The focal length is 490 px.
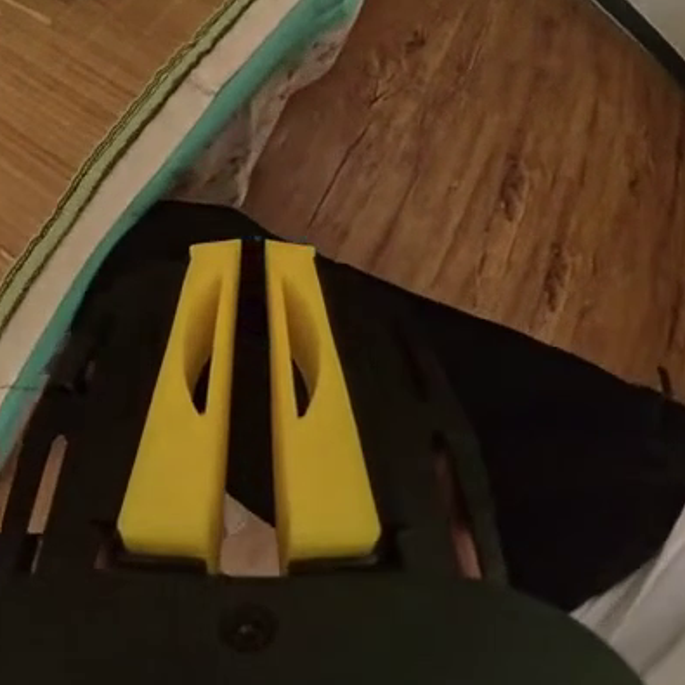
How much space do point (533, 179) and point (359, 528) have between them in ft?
4.124

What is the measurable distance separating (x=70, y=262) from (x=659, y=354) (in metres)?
1.516

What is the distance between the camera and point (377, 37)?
100.8 centimetres

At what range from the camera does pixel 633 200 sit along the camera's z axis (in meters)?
1.295

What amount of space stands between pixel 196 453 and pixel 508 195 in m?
1.183

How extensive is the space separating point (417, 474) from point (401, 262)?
948 mm

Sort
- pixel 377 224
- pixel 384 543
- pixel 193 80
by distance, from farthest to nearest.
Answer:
pixel 377 224, pixel 193 80, pixel 384 543

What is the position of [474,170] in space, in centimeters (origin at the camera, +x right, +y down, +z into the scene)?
(31.8, -38.8, 108.5)

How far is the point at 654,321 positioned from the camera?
129.8 cm

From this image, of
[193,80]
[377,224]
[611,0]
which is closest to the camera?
[193,80]

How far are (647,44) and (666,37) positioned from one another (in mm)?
78

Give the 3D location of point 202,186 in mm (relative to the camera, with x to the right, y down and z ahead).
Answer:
(-107, -119, 352)

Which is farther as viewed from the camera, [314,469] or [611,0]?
[611,0]

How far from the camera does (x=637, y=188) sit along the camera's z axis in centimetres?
130.7

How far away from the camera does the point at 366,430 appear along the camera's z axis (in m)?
0.082

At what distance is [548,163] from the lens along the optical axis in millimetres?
1176

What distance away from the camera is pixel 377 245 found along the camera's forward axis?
98.4cm

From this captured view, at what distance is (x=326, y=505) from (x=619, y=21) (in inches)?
75.75

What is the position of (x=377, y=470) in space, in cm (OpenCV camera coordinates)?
(0.6, 2.0, 7.7)

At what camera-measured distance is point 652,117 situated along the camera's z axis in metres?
1.370

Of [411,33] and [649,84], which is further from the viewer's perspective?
[649,84]

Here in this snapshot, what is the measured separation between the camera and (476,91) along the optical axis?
1102 millimetres

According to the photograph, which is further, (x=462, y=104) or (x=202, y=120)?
(x=462, y=104)
